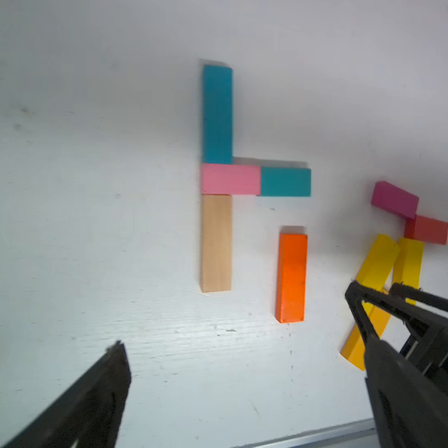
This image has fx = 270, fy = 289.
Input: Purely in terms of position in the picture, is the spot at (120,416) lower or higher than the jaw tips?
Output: In the picture, the spot at (120,416) appears lower than the jaw tips.
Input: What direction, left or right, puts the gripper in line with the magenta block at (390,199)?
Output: It's right for the magenta block at (390,199).
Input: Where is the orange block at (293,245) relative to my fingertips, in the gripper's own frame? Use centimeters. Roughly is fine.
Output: Shift 4cm right, 9cm down and 18cm forward.
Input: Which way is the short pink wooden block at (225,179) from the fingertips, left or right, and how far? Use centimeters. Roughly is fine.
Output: Approximately 3cm left.
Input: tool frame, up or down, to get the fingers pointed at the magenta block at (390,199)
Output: You'd move down.
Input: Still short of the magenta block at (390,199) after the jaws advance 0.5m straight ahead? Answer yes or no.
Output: No.
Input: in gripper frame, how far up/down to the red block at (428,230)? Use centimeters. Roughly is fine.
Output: Move the gripper 10cm down.
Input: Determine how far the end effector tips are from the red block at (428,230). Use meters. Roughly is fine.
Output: 0.35m away.
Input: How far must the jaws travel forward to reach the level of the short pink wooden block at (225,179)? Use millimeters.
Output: Approx. 189mm.
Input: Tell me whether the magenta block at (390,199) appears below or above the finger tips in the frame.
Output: The magenta block at (390,199) appears above the finger tips in the frame.
